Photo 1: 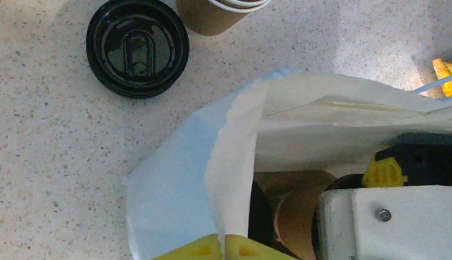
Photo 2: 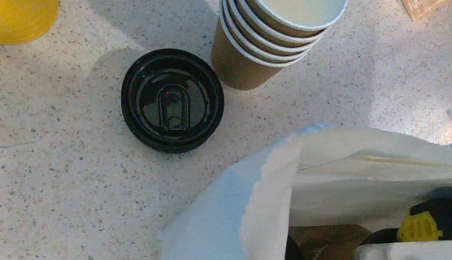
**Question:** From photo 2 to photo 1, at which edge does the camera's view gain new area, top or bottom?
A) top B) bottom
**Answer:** B

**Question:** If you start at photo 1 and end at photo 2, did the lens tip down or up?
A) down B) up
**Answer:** B

